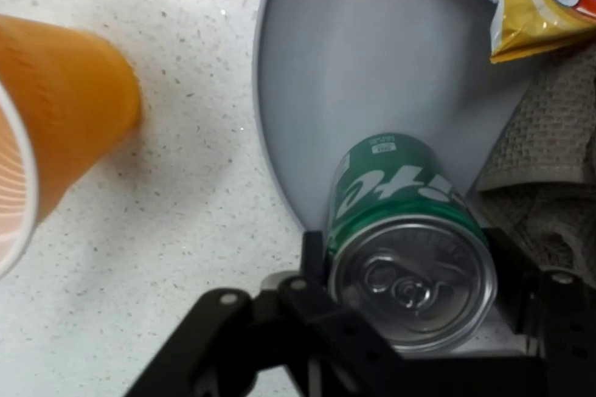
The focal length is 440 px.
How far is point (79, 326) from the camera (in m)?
0.279
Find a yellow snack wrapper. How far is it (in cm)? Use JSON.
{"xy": [542, 20], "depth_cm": 16.3}
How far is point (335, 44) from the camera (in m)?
0.211
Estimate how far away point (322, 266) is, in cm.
15.3
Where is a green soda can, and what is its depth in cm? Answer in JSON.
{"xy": [412, 270], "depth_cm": 15.2}
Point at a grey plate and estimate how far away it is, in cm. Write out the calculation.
Location: (372, 63)
Opposite edges: (256, 110), (512, 110)
Apparent size = 512 - 256 = 256 px
True size ≈ 12.7 cm
Distance from the camera = focal length * true size / apparent size = 440 * 12.7 / 256 = 21.8 cm
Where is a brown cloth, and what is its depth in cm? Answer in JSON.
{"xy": [591, 185], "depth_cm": 19.1}
